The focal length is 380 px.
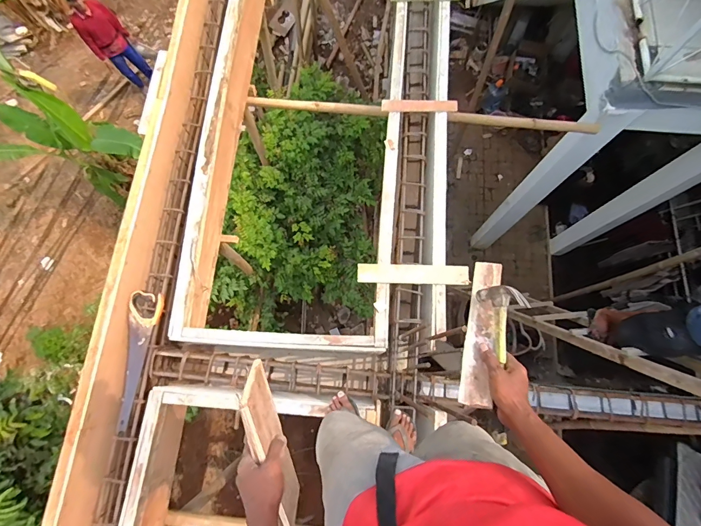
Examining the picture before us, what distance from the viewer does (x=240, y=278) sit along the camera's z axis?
2.791 m

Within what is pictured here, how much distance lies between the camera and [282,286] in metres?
2.665

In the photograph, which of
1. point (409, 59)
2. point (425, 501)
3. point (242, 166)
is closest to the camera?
point (425, 501)

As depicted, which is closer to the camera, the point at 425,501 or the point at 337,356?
the point at 425,501

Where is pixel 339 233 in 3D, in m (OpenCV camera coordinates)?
(-0.085, -0.227, 2.913)

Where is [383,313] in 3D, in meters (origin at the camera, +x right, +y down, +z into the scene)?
(0.130, 0.195, 1.473)

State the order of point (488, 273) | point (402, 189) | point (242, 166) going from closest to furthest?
point (488, 273)
point (402, 189)
point (242, 166)

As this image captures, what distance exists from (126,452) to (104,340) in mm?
421

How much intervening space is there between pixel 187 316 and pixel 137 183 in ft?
1.911

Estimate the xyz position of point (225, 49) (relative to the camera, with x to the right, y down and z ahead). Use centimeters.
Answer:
(-58.3, -99.8, 176.8)

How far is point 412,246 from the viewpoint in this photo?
5.972 ft

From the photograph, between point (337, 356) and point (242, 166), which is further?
point (242, 166)

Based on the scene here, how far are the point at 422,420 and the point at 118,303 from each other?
1.229 meters

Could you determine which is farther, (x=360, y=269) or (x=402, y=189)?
(x=402, y=189)

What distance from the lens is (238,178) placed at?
2715 millimetres

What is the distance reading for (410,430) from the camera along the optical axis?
135.7 centimetres

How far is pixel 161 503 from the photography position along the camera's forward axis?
150.0 cm

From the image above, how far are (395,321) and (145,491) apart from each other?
1078mm

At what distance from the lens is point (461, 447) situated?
2.392ft

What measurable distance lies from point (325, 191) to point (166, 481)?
1.976m

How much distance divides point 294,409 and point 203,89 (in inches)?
60.04

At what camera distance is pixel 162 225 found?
1663 mm

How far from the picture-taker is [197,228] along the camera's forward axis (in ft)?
5.143
